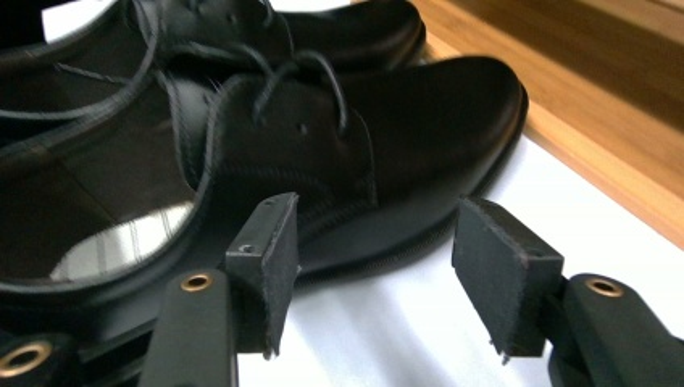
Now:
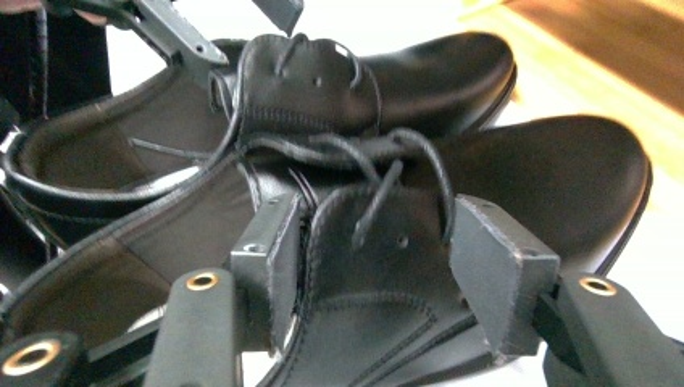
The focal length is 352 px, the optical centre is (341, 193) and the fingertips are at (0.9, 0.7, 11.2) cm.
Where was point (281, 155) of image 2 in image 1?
[191, 57]
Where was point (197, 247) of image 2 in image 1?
[129, 167]
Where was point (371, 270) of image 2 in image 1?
[274, 147]
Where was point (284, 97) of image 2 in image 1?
[200, 30]
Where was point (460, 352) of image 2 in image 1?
[365, 242]
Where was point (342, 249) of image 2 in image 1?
[244, 123]
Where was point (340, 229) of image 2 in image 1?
[241, 107]
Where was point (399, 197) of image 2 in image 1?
[294, 90]
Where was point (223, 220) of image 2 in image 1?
[153, 144]
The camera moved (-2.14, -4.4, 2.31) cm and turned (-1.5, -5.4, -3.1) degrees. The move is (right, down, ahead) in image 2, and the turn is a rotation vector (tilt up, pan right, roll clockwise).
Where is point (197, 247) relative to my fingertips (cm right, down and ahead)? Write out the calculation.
Same point in image 1: (129, 167)
Lens distortion: small
Without the rotation = (129, 167) rotated by (1.5, 5.4, 3.1) degrees = (173, 149)
Parallax in y = 149 - 247 = -98 px
Pixels from centre = 149 - 193 = -44 px
Depth = (focal length * move down - pixels from centre * move ahead) / parallax = (352 * (-4.4) - (-44) * 2.31) / (-98) = (-1548.8 - (-101.64)) / (-98) = -1447.16 / (-98) = 14.8 cm
Right of the camera = (x - centre x) * depth / focal length = (197 - 341) * 14.8 / 352 = -6.1 cm
Down from the camera = (y - centre y) * depth / focal length = (247 - 193) * 14.8 / 352 = 2.3 cm
Offset = (right, down, depth) - fingertips = (-6.1, 2.3, 14.8) - (0.9, 0.7, 11.2) = (-7.0, 1.6, 3.6) cm
Is that point where the fingertips would close? no
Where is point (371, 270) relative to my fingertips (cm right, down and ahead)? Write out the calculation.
Same point in image 1: (274, 147)
Lens distortion: small
Without the rotation = (274, 147) rotated by (1.5, 5.4, 3.1) degrees = (310, 136)
Parallax in y = 136 - 270 = -134 px
Pixels from centre = 136 - 193 = -57 px
Depth = (focal length * move down - pixels from centre * move ahead) / parallax = (352 * (-4.4) - (-57) * 2.31) / (-134) = (-1548.8 - (-131.67)) / (-134) = -1417.13 / (-134) = 10.6 cm
Right of the camera = (x - centre x) * depth / focal length = (371 - 341) * 10.6 / 352 = 0.9 cm
Down from the camera = (y - centre y) * depth / focal length = (270 - 193) * 10.6 / 352 = 2.3 cm
Offset = (right, down, depth) - fingertips = (0.9, 2.3, 10.6) - (0.9, 0.7, 11.2) = (0.0, 1.6, -0.6) cm
Is that point where the fingertips would close? maybe
